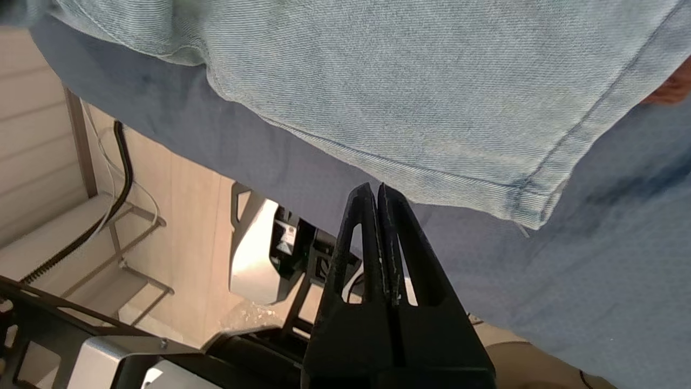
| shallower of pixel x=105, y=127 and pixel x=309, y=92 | Pixel x=309, y=92. |
